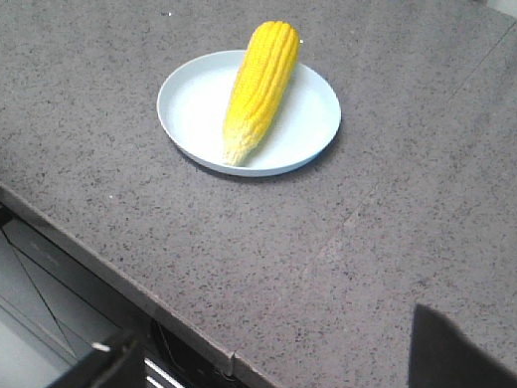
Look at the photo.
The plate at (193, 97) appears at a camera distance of 51.5 centimeters.
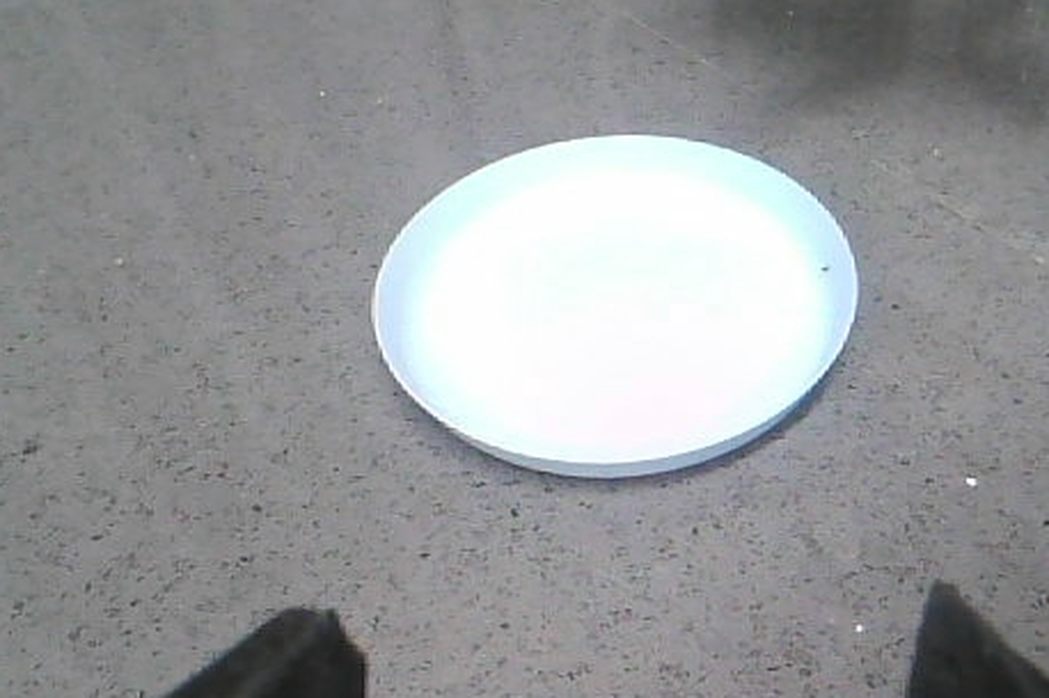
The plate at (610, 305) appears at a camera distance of 44.2 centimeters.
